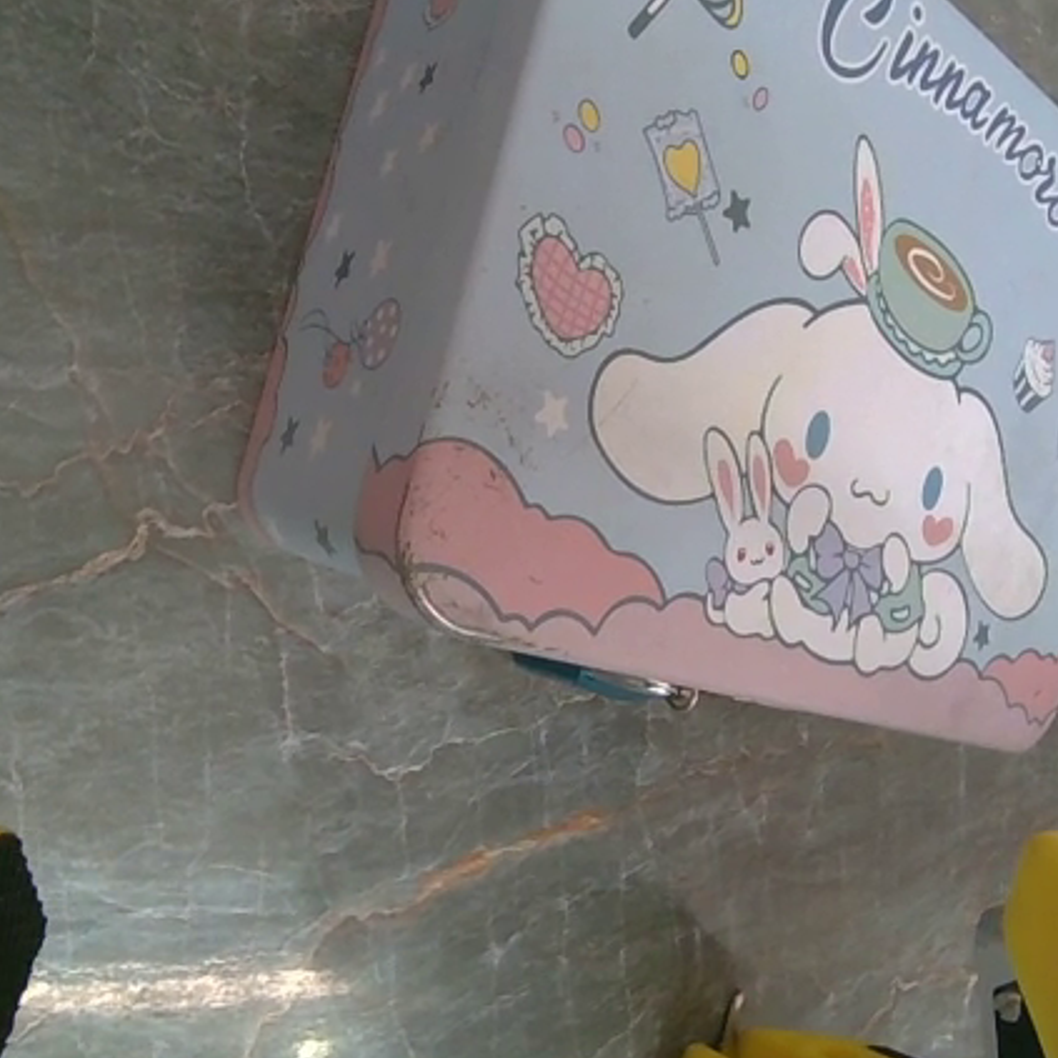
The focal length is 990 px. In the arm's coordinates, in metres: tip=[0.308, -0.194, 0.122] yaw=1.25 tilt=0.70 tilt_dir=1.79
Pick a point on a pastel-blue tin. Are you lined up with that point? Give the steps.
Pastel-blue tin: at (719, 308)
Spot straight below the gripper: (174, 648)
Gap right in the picture ≈ 0.064 m
Gap up in the picture ≈ 0.058 m
Picture right, in the arm's axes = (cos(yaw), sin(yaw)) = (cos(1.25), sin(1.25)) = (0.315, 0.949)
Picture up, in the arm's axes = (-sin(yaw), cos(yaw)) = (-0.949, 0.315)
Move = gap right × picture right + gap up × picture up = 0.064 × (0.315, 0.949) + 0.058 × (-0.949, 0.315) = (-0.035, 0.079) m
New position = tip + move = (0.308, -0.194) + (-0.035, 0.079) = (0.273, -0.115) m
Length of the move = √((-0.035)² + 0.079²) = 0.086 m
Lined up (within 0.02 m)? 0.086 ≥ 0.02, so no
